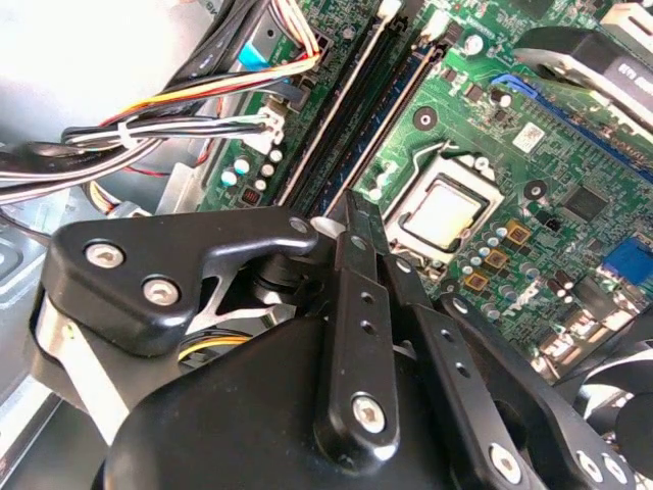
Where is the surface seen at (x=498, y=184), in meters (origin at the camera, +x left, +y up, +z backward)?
(-0.095, 0.032, -0.222)

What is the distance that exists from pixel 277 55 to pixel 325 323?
0.152 metres

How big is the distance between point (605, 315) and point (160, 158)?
269mm

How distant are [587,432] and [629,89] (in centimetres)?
10.9

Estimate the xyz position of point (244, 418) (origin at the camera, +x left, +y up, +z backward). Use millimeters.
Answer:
(12, -27, -61)

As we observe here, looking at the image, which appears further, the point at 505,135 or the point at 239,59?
the point at 505,135

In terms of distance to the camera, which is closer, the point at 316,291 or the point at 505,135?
the point at 316,291

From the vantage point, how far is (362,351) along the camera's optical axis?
76mm

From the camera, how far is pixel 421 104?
0.665ft

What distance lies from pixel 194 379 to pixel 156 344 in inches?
0.43

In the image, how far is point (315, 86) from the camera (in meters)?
0.198

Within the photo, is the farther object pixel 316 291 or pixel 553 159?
pixel 553 159

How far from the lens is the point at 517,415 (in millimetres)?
94

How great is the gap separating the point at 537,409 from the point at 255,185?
164 mm

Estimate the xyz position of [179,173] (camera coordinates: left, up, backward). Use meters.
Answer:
(0.082, 0.038, -0.225)

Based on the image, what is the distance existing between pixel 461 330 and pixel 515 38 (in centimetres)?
15.1

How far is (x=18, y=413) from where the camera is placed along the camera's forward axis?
174mm

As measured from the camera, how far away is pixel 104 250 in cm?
7.3

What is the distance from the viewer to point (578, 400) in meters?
0.217

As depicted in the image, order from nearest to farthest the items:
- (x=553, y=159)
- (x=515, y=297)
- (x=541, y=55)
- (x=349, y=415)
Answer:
(x=349, y=415)
(x=541, y=55)
(x=553, y=159)
(x=515, y=297)

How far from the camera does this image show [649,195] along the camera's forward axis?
0.224 m

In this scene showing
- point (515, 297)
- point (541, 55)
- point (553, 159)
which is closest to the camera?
point (541, 55)

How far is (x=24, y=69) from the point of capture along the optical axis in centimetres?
21.0
